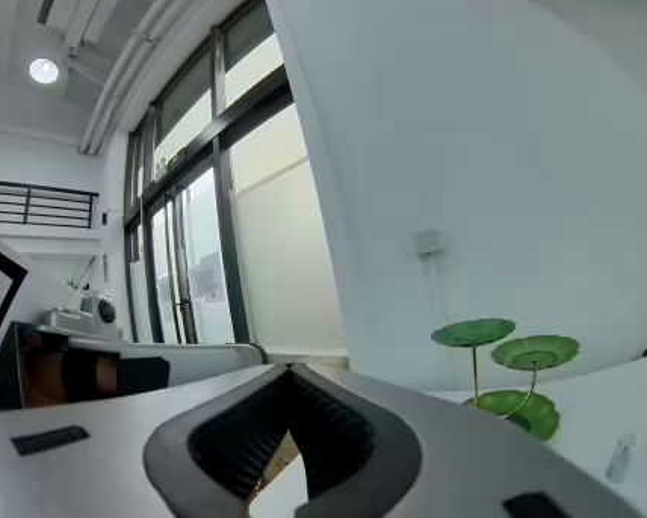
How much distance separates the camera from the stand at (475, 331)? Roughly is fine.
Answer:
462 millimetres.
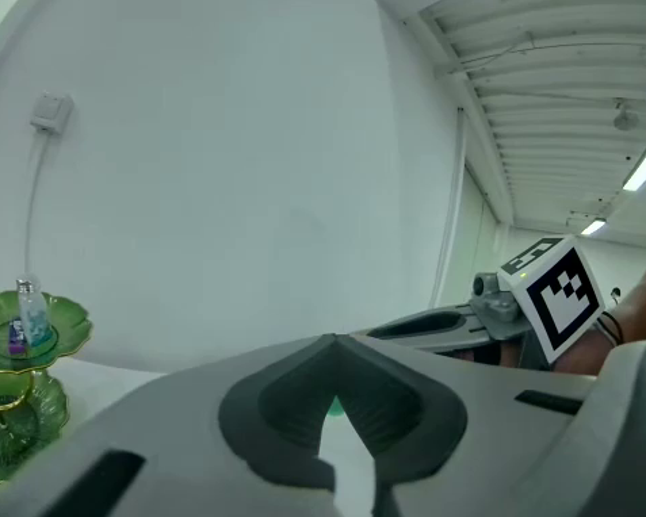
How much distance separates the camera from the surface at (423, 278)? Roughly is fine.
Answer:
1248 millimetres.
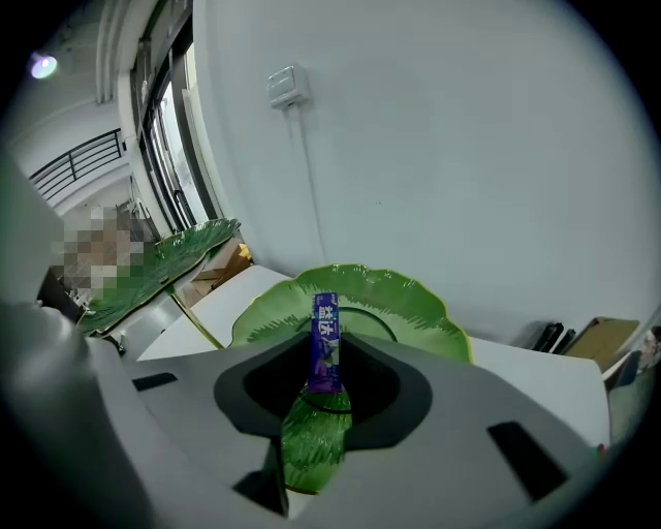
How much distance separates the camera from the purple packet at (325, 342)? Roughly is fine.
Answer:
102 millimetres.
